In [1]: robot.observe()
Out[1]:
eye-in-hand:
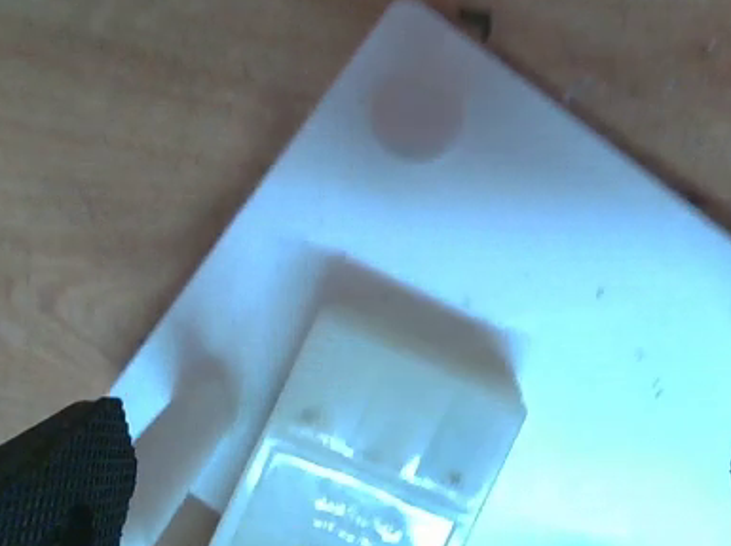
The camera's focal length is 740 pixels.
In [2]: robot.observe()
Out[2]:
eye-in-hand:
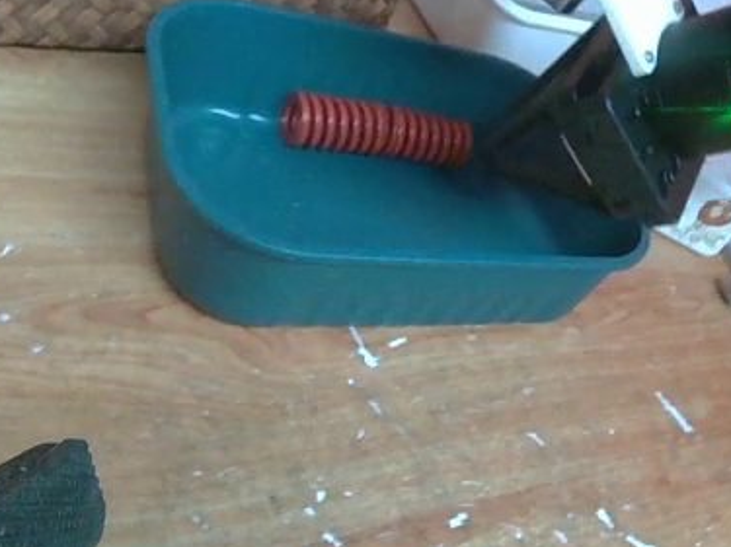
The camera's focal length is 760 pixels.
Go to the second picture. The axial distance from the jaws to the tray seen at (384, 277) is 7.5 inches.
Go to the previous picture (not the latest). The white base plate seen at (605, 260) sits 3.2 inches from the gripper's fingertips.
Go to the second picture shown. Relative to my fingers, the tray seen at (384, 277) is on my left.
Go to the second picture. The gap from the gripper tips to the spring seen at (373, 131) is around 13.0 inches.
